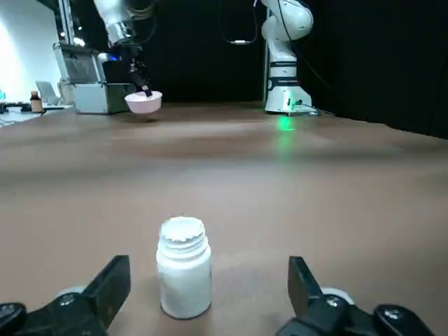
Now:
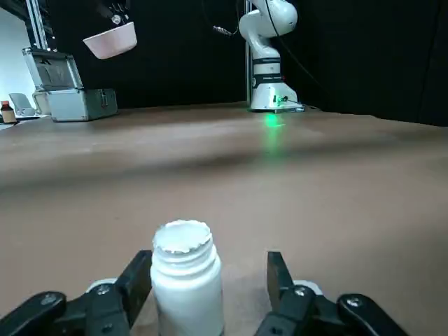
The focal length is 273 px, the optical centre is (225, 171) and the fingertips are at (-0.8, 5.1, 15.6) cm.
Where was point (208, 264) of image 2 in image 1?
[199, 252]
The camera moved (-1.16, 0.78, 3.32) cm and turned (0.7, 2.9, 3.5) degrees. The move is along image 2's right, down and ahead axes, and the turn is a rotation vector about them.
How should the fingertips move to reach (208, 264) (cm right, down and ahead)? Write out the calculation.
Same point in image 1: (199, 252)
Lens distortion: small
Corrected for the turn = (199, 252) rotated by (-0.7, -2.9, -3.5) degrees = (190, 258)
Parallax in x = 190 − 208 = -18 px
Pixels from centre = 190 − 225 = -35 px
Depth = (focal length × move right − pixels from centre × move ahead) ÷ parallax = (273 × (-1.16) − (-35) × 3.32) ÷ (-18) = (-316.68 − (-116.2)) ÷ (-18) = -200.48 ÷ (-18) = 11.1 cm
Right of the camera = (x − centre x) × depth ÷ focal length = (208 − 225) × 11.1 ÷ 273 = -0.7 cm
Down from the camera = (y − centre y) × depth ÷ focal length = (264 − 171) × 11.1 ÷ 273 = 3.8 cm
From the fingertips = (right, down, depth) − fingertips = (-0.7, 3.8, 11.1) − (-0.8, 5.1, 15.6) = (0.1, -1.3, -4.5) cm
Between the fingers? maybe
